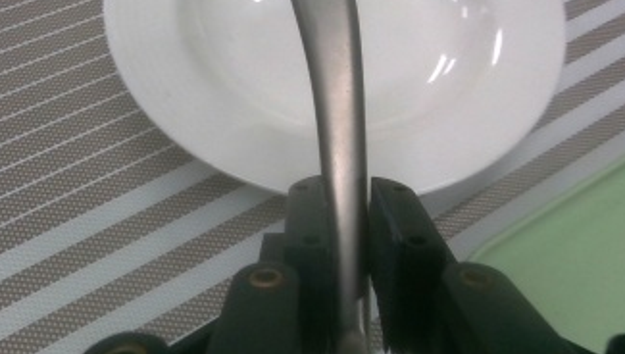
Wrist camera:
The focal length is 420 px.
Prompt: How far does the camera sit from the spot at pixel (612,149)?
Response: Roughly 8.4 in.

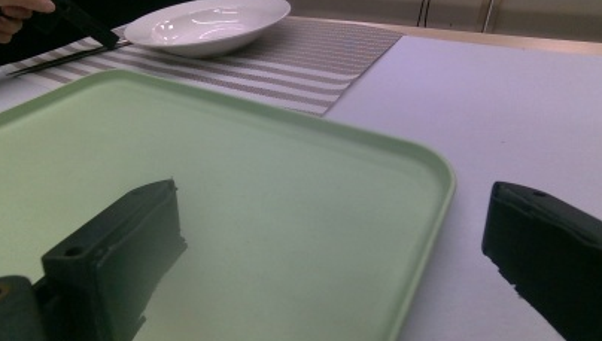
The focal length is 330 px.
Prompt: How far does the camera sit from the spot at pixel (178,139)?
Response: Roughly 10.0 in.

